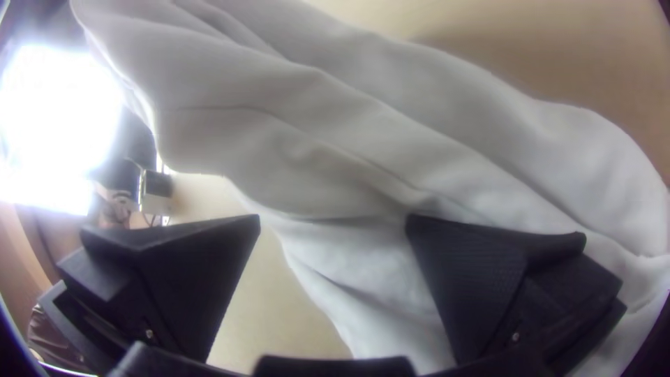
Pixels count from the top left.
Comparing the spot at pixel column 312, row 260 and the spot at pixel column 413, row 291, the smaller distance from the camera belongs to the spot at pixel column 413, row 291.
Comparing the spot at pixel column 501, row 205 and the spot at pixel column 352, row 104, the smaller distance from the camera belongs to the spot at pixel column 501, row 205.
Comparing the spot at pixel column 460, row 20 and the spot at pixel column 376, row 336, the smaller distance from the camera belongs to the spot at pixel column 376, row 336.
